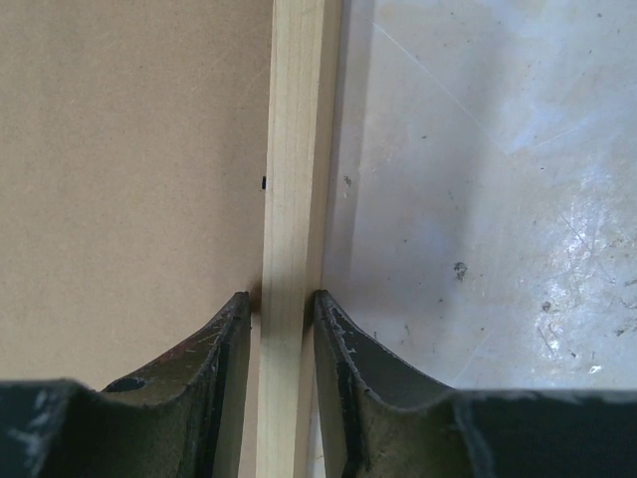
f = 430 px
Need the farther of pixel x=329, y=25 and pixel x=153, y=191 from the camera.
=> pixel x=153, y=191
What depth would a depth sensor at the camera report for pixel x=148, y=278?
=> 173 millimetres
Pixel x=94, y=239 nearer to the lens than pixel x=250, y=85? Yes or no?
=> no
